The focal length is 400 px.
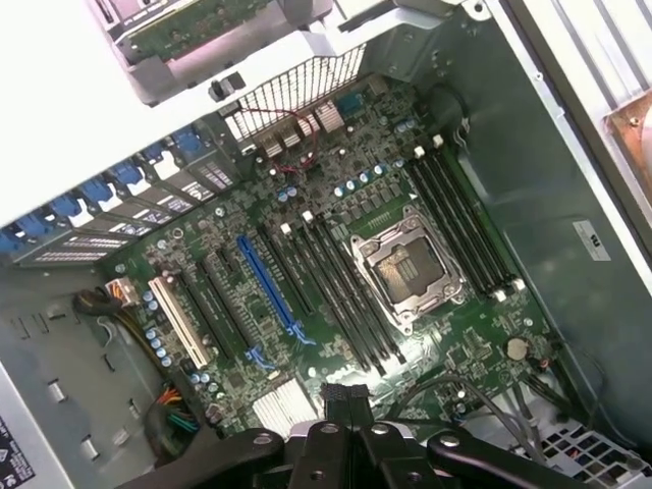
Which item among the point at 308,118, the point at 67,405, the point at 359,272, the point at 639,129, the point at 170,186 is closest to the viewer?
the point at 67,405

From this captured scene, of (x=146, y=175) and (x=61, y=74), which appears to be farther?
(x=61, y=74)

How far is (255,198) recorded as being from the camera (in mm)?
362

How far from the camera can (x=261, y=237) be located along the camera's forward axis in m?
0.357

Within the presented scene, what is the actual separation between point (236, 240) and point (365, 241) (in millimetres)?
114

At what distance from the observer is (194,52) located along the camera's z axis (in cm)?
36.5

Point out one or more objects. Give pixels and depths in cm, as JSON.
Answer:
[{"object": "CPU socket", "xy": [408, 271], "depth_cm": 36.5}]

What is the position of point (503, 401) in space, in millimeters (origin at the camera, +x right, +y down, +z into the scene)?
(171, 146, 381)

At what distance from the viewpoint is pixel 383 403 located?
0.363 meters

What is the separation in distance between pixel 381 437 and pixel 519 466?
3.3cm

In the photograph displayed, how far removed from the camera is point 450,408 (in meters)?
0.366

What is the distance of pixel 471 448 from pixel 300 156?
0.304 metres

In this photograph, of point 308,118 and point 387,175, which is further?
point 387,175

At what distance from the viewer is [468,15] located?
8.93 inches

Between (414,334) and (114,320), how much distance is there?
261 mm

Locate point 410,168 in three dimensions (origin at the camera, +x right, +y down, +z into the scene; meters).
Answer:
(0.078, -0.074, 0.368)

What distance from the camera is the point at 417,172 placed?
36.6 centimetres

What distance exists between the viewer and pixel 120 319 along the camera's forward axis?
0.337m
